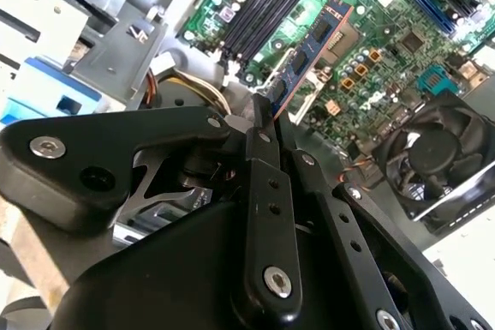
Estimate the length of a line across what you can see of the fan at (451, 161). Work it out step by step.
Physical size: about 9.2 cm
Opposite edges: (400, 204), (493, 126)
Size in pixels = sqrt((493 - 400)^2 + (204 - 126)^2) = 121 px
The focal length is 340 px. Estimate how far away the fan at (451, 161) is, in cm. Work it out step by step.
Distance = focal length * physical size / size in pixels = 340 * 9.2 / 121 = 25.9 cm
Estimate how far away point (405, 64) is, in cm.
34.7
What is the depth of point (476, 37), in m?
0.336
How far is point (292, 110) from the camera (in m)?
0.354
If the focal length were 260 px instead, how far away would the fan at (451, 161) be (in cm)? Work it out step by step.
Distance = focal length * physical size / size in pixels = 260 * 9.2 / 121 = 19.8 cm
